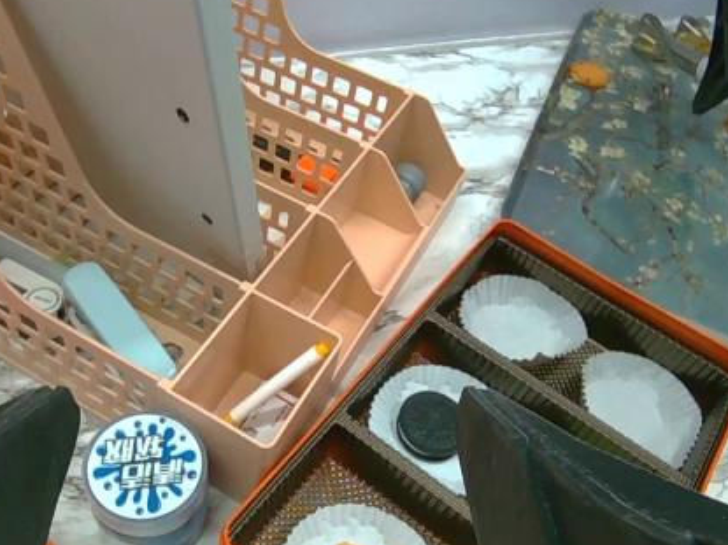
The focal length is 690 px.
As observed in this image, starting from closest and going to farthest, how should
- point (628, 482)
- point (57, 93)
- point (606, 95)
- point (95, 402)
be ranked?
point (628, 482), point (57, 93), point (95, 402), point (606, 95)

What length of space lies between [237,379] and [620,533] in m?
0.388

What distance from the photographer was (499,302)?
52.6cm

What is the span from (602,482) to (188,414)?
29.6 centimetres

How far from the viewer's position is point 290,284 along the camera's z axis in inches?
18.23

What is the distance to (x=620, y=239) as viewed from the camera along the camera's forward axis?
616mm

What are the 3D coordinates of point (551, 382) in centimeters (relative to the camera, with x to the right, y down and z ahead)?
(12.8, 7.7, 48.5)

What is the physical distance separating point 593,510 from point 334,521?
33.7cm

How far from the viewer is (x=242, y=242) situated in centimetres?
39.4

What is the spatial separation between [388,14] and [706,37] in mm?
426

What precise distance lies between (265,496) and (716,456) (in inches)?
10.65

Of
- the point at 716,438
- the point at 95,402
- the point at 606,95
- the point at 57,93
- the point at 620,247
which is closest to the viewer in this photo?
the point at 57,93

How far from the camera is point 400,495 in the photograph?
0.409 meters

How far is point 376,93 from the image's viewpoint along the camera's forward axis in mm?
570

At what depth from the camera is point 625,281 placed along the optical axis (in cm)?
58.4

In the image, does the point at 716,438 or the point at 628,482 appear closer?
the point at 628,482

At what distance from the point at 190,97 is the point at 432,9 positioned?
1.684 ft

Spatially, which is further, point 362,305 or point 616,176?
point 616,176

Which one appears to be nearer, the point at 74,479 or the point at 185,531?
the point at 185,531

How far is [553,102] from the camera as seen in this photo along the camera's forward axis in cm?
73.0

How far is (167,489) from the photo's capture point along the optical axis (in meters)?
0.335

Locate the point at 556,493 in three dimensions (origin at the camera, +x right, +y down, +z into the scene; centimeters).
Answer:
(2.7, 3.1, 9.8)

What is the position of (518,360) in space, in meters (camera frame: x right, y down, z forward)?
(0.106, 0.062, 0.489)
